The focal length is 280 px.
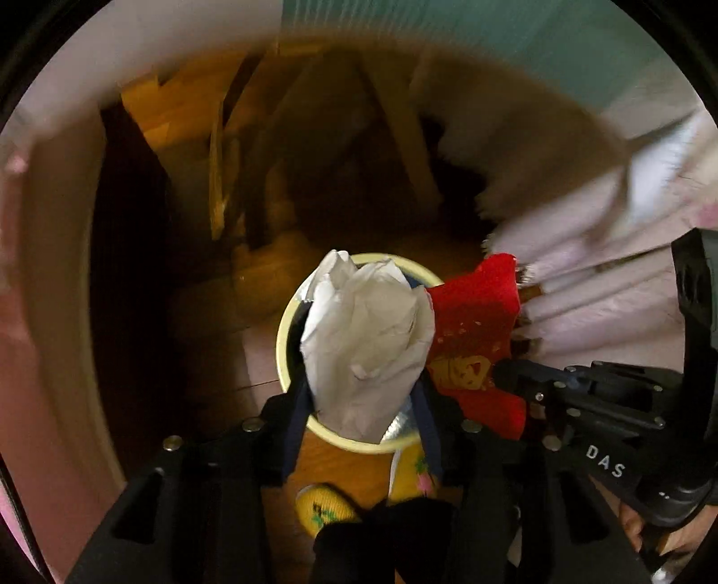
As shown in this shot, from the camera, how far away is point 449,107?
544mm

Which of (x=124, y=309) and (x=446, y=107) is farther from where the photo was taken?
(x=446, y=107)

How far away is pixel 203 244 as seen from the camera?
543 millimetres

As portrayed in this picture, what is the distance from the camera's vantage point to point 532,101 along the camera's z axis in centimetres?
33.1

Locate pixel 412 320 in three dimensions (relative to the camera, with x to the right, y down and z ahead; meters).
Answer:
(0.019, 0.006, 0.097)

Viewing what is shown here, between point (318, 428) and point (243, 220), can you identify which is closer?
point (318, 428)

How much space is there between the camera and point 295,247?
57.6 cm

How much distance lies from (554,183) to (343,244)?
0.448 metres

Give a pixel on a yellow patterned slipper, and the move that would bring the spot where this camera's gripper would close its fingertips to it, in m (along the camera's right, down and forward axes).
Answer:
(325, 505), offset (-0.064, 0.358, 0.303)

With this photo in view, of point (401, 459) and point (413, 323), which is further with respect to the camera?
point (401, 459)

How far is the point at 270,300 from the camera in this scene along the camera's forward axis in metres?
0.544

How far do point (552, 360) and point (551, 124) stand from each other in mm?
465

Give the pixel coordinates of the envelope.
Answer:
(473,337)

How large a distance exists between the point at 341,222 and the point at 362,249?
81 millimetres

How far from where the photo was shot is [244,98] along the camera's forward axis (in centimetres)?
66.0

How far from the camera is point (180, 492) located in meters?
0.044

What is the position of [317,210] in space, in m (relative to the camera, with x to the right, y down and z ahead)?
(-0.093, -0.215, 0.604)

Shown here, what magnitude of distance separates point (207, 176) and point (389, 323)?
71.5 centimetres

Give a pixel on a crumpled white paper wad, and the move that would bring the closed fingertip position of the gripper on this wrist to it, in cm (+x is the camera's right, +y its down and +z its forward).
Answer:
[366,341], offset (0.3, -2.2, -3.5)

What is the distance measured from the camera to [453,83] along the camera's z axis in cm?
48.1
